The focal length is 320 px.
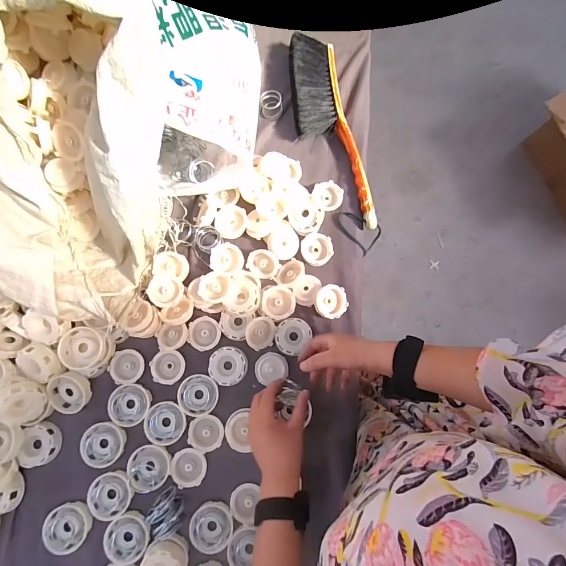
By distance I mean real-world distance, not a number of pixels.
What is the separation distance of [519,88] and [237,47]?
1.170m

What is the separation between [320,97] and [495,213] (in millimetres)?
829

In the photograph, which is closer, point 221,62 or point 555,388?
point 555,388

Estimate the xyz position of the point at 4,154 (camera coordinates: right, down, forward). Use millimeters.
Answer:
(-322, -148, 368)

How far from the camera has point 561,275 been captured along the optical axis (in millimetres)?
1000

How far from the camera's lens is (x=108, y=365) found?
19.51 inches

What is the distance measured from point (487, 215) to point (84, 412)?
1233 mm

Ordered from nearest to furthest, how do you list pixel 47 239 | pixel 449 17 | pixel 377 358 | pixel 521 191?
pixel 377 358 → pixel 47 239 → pixel 521 191 → pixel 449 17

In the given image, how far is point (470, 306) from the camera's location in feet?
3.390

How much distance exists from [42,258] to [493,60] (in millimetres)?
1572

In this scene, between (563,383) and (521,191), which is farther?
(521,191)

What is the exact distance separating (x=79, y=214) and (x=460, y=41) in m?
1.507

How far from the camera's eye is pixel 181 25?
0.477 m

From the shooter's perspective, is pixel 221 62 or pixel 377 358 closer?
pixel 377 358

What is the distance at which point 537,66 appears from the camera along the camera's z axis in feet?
3.832

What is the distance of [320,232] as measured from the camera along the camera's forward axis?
0.543 meters

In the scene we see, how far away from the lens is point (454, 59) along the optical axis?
1229 millimetres

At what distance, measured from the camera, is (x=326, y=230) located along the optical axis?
0.539m

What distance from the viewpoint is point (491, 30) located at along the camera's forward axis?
47.90 inches

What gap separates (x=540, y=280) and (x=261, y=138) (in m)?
1.011

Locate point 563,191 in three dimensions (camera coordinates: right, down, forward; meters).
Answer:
(0.837, -0.272, 0.949)

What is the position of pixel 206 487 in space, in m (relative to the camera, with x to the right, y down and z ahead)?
(-0.113, 0.302, 0.470)

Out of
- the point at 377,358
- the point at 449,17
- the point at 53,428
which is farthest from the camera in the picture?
the point at 449,17
